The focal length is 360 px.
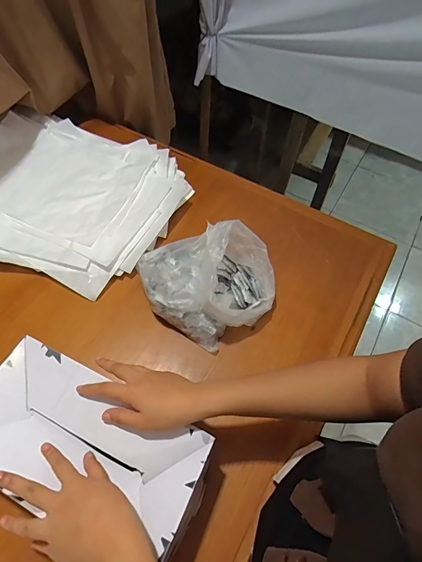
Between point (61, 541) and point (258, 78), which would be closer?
point (61, 541)

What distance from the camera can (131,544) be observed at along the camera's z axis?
1.070 ft

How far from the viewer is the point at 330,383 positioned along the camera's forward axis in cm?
38.2

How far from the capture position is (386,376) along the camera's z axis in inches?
13.70

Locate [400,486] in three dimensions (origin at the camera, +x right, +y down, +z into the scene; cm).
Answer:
(11.9, 12.9, 22.3)

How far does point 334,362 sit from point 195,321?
0.786 ft

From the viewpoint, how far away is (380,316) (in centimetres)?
143.0

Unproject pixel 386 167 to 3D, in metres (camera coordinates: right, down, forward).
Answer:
(0.905, -0.584, 1.839)

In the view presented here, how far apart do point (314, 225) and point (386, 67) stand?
399 millimetres

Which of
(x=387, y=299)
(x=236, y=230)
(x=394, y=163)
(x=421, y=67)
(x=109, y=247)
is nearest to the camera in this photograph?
(x=236, y=230)

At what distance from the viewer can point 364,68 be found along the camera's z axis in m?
0.803

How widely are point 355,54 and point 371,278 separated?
1.701 ft

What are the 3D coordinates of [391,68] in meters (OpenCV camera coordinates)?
(0.393, -0.464, 0.776)

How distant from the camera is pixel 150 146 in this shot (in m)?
0.775

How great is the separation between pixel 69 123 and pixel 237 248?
0.516m

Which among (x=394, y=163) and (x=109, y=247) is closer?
(x=109, y=247)

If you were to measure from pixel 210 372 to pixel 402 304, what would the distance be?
3.796ft

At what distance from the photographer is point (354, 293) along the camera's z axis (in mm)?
643

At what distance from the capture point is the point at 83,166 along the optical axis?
29.55 inches

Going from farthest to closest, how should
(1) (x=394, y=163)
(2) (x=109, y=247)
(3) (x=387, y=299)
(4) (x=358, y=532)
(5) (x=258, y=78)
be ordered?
(1) (x=394, y=163) → (3) (x=387, y=299) → (5) (x=258, y=78) → (2) (x=109, y=247) → (4) (x=358, y=532)

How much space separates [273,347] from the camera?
1.939ft

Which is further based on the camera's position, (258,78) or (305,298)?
(258,78)

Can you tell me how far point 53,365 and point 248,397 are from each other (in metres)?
0.249
